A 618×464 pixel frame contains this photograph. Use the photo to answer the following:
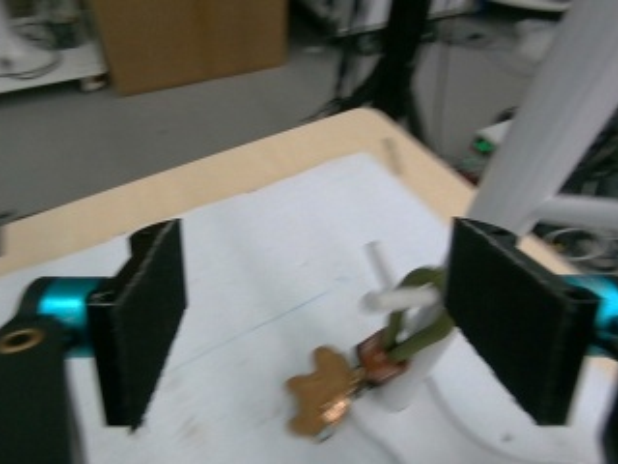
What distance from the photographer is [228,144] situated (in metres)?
1.47

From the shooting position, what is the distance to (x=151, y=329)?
77 millimetres

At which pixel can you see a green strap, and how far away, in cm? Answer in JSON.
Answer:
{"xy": [421, 323], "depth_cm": 19.4}

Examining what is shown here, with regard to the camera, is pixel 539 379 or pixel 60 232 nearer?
pixel 539 379

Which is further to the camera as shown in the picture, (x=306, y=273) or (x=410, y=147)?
(x=410, y=147)

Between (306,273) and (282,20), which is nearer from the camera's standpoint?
(306,273)

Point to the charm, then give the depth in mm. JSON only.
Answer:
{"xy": [323, 393], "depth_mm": 259}

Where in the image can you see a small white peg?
(385,290)

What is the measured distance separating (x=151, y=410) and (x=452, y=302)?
22.8cm

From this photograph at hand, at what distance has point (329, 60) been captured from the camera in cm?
191.6

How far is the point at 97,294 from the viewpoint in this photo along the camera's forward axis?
0.07m

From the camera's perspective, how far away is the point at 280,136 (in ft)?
1.60

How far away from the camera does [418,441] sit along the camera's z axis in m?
0.25

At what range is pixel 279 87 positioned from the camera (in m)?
1.73

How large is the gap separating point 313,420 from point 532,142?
0.20m

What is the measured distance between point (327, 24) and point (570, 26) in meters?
2.13

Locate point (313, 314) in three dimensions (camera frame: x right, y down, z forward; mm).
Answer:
(3, 62, 317)

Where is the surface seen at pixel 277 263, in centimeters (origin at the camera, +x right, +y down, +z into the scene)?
(-2.7, 2.6, 34.6)

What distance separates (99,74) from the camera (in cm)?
155.9

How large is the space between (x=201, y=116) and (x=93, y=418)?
1445 mm
